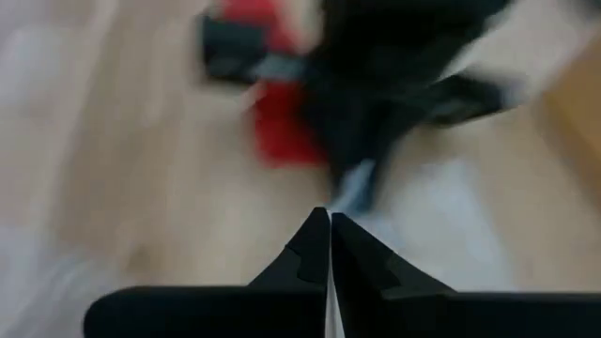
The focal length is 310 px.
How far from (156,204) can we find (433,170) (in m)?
0.167

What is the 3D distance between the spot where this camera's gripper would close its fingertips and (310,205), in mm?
61

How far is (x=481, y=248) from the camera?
176 millimetres

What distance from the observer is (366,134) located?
16.6 cm

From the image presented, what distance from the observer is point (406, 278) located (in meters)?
0.062

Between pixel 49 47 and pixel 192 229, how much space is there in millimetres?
157

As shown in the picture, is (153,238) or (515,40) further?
(515,40)

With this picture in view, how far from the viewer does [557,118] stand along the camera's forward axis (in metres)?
0.248

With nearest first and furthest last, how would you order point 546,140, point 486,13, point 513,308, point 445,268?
point 513,308 → point 486,13 → point 445,268 → point 546,140

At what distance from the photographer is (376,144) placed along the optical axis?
0.560ft

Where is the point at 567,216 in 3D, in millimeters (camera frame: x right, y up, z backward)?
(176, -30, -200)

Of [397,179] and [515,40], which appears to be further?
[515,40]

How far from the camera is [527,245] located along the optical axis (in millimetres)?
183

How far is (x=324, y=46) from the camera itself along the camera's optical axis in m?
0.152

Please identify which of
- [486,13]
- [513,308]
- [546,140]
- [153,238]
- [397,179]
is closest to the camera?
[513,308]

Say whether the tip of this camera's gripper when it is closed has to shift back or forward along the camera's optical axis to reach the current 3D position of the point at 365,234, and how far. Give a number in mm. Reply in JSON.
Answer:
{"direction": "back", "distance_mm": 23}

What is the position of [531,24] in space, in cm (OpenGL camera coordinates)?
(24.2, 15.4, -31.9)

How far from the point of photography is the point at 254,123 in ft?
0.623

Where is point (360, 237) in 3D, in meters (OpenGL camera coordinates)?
(0.016, -0.018, -0.083)

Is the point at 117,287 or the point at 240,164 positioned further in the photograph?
the point at 240,164

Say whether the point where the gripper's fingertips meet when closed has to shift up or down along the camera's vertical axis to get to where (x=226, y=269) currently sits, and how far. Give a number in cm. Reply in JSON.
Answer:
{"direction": "down", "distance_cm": 2.8}

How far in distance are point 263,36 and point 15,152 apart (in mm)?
140

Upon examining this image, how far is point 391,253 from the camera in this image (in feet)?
0.243

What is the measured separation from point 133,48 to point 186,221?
13.2 centimetres

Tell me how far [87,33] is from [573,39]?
1.471ft

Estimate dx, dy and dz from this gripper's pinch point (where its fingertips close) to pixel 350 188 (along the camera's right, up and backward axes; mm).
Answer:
(17, 8, -64)

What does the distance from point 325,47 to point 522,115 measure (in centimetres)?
19.2
